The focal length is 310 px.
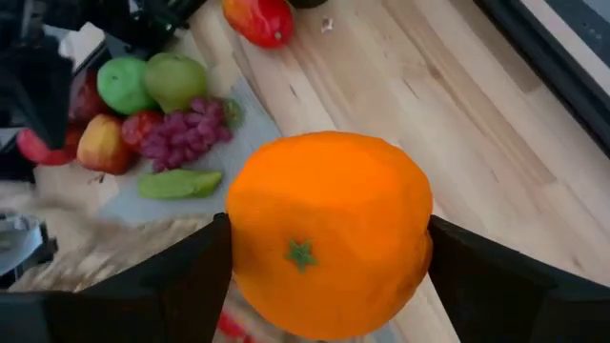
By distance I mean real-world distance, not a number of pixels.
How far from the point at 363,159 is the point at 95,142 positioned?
44.4 cm

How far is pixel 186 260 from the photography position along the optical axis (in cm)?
7.2

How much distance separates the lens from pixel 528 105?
0.914 feet

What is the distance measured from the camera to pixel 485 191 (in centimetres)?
28.6

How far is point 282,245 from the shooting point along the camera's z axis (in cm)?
9.1

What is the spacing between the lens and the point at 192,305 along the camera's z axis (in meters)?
0.072

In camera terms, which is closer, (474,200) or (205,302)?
(205,302)

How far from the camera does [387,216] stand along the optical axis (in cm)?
8.8

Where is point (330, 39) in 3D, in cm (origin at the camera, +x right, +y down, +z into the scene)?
(3.2, -15.7, 36.5)

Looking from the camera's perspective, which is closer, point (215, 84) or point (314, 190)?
point (314, 190)

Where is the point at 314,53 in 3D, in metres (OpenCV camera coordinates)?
(0.013, -0.142, 0.371)

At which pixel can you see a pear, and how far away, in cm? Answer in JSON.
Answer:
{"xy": [176, 80], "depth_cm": 38.3}

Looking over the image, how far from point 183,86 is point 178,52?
10.9cm

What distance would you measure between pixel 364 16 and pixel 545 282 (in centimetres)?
35.2

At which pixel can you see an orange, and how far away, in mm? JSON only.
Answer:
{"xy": [326, 232], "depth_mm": 86}

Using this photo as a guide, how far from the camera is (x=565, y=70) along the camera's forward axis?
26.1 cm

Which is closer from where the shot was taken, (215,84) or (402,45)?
(402,45)

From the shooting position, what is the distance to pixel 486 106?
0.292 meters

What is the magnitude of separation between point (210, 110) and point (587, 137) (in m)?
0.382

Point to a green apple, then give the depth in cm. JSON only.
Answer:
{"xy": [125, 84], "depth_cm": 41.2}
